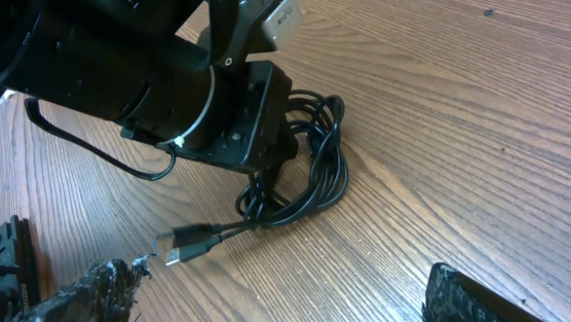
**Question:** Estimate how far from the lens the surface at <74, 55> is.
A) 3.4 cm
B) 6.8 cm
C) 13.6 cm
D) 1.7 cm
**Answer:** C) 13.6 cm

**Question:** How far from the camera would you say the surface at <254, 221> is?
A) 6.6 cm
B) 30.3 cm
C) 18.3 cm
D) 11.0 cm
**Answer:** B) 30.3 cm

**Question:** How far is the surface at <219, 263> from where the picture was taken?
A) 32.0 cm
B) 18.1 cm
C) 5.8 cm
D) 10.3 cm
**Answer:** A) 32.0 cm

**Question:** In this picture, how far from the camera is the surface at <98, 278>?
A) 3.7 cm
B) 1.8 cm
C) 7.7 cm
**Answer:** C) 7.7 cm

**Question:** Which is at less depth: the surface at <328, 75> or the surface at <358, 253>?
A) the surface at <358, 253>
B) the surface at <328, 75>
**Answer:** A) the surface at <358, 253>

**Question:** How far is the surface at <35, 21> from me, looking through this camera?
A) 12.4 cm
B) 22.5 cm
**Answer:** A) 12.4 cm

